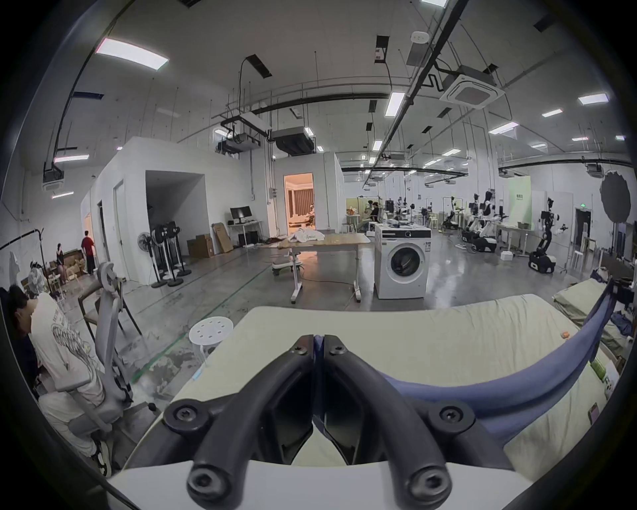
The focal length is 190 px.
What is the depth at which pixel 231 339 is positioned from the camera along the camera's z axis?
0.725m

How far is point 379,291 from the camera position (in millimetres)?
2091

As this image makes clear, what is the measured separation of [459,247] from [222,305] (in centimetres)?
552.1

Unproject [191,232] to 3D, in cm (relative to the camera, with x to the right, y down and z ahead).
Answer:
(-375.0, -67.2, 469.7)

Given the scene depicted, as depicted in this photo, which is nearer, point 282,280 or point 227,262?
point 282,280

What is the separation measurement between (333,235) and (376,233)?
537mm

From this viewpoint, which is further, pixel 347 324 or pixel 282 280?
pixel 282 280

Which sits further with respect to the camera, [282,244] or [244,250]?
[244,250]

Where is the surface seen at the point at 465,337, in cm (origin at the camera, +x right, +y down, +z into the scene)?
(63.5, 35.6, 60.1)

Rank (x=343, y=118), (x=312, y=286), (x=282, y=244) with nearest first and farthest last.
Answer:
1. (x=282, y=244)
2. (x=312, y=286)
3. (x=343, y=118)

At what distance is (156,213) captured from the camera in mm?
4706

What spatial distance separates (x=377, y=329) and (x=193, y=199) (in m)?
5.619

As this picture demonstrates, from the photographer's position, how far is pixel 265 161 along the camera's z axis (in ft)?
19.154

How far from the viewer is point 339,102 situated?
5607mm

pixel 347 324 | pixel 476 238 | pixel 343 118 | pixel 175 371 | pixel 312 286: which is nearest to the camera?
pixel 347 324

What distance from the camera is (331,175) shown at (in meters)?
6.310

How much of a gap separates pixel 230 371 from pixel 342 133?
32.475ft

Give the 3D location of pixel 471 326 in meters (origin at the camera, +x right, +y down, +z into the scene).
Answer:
(0.725, 0.336, 0.655)

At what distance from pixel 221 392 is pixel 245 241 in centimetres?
543.8

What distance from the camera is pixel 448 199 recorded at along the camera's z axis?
6659 mm

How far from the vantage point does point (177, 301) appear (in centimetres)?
219.9

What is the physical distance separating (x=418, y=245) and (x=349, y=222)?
194.68 inches

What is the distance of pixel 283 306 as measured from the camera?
2.108 m
